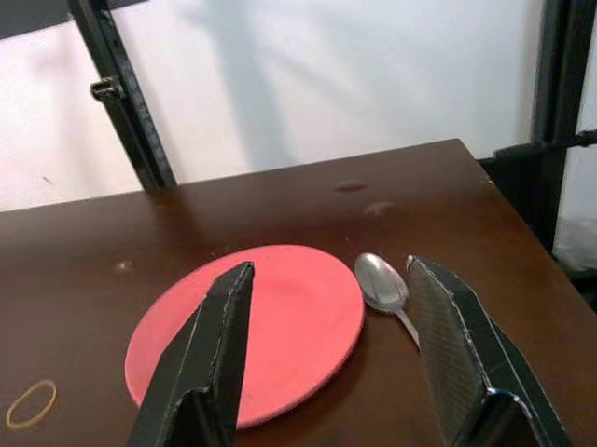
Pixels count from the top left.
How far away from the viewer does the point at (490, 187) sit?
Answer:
45.3 centimetres.
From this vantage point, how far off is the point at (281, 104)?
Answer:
92.0 centimetres.
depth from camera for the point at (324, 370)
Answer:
26.1 centimetres.
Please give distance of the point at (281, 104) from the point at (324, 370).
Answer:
76.7 centimetres.
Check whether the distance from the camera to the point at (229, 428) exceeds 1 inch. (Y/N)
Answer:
Y.
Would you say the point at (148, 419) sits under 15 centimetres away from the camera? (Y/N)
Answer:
Y.
